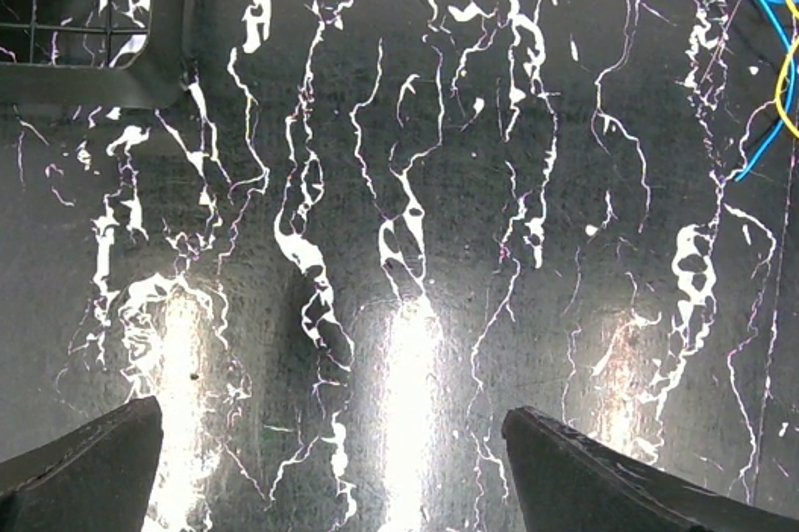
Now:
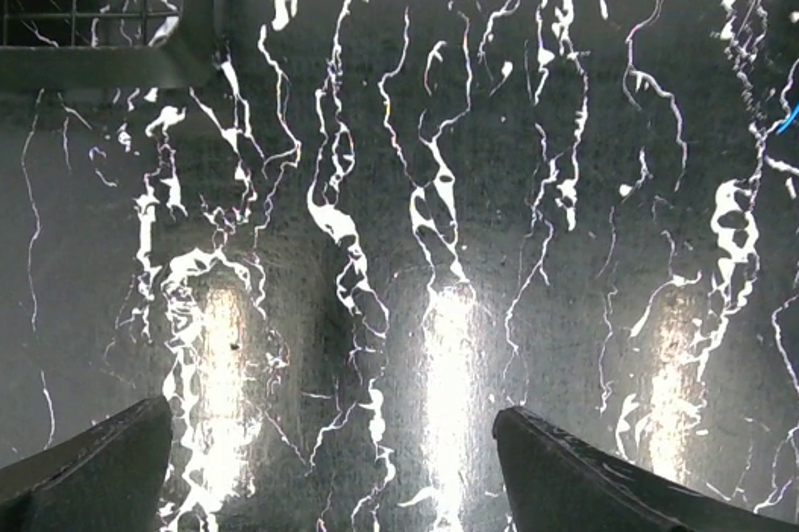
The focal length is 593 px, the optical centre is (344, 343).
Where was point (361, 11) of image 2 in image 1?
[335, 39]
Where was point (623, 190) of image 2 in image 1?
[589, 230]
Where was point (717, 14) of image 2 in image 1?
[681, 64]
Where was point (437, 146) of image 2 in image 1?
[407, 179]
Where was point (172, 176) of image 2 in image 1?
[133, 198]
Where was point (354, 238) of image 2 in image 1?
[320, 269]
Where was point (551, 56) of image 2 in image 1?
[522, 95]
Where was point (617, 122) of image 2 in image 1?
[585, 163]
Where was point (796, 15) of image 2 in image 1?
[753, 70]
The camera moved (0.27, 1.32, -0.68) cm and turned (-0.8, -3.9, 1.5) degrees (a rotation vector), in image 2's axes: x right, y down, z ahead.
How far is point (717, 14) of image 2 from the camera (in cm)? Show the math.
Match in image 1: (681, 64)
Lens distortion: small
Without the rotation = (681, 64) rotated by (0.8, 3.9, -1.5) degrees = (731, 32)
Shift in y = 32 - 14 = 18 px
Pixels from centre = 32 - 343 = -311 px
Depth = (focal length × move down - pixels from centre × move ahead) / shift = (593 × 1.32 - (-311) × (-0.68)) / 18 = (782.76 - 211.48) / 18 = 571.28 / 18 = 31.7 cm
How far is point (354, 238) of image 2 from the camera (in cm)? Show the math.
Match in image 1: (320, 269)
Lens distortion: small
Without the rotation = (320, 269) rotated by (0.8, 3.9, -1.5) degrees = (358, 261)
Shift in y = 261 - 238 = 23 px
Pixels from centre = 261 - 343 = -82 px
Depth = (focal length × move down - pixels from centre × move ahead) / shift = (593 × 1.32 - (-82) × (-0.68)) / 23 = (782.76 - 55.76) / 23 = 727 / 23 = 31.6 cm
